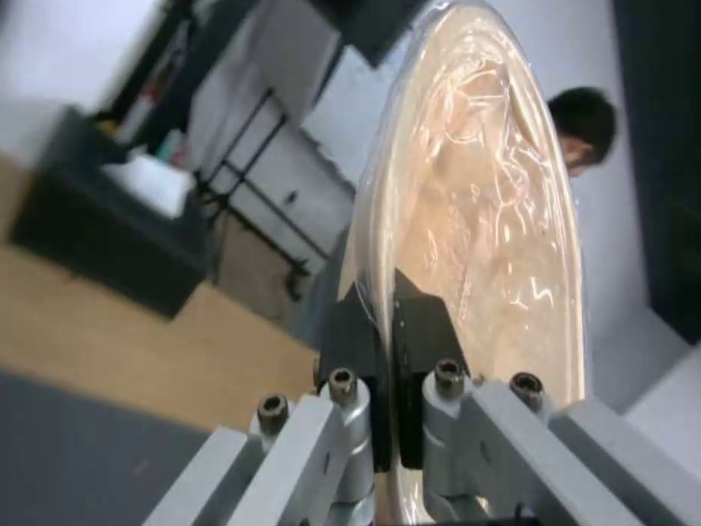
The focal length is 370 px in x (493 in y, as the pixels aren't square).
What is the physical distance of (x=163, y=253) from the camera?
462 mm

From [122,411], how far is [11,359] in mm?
104

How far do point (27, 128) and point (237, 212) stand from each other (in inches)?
97.45

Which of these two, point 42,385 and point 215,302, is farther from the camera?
point 215,302

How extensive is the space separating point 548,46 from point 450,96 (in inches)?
125.30

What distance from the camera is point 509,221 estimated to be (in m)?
0.195

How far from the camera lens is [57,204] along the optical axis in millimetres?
380

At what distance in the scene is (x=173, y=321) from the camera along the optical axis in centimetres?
53.2

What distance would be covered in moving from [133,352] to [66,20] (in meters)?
0.299

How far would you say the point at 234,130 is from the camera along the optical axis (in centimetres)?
251.8

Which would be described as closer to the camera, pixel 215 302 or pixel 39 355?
pixel 39 355

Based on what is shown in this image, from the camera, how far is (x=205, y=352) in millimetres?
548

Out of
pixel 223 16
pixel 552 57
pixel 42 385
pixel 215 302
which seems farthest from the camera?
pixel 552 57

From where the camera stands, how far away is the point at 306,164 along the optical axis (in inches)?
110.98

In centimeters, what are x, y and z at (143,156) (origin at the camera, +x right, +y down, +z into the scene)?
(-27.0, -10.4, 46.9)

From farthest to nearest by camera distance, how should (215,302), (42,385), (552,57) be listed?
(552,57), (215,302), (42,385)

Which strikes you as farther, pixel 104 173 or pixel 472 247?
pixel 104 173

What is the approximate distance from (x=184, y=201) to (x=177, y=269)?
0.335 ft

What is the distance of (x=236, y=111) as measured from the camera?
2.459m

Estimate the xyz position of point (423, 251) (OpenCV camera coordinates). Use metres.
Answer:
(0.036, -0.004, 0.181)

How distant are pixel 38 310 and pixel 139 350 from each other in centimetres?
10.9

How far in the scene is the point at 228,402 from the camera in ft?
1.732

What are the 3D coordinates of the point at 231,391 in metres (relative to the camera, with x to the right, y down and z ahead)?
(-0.179, 0.145, 0.545)
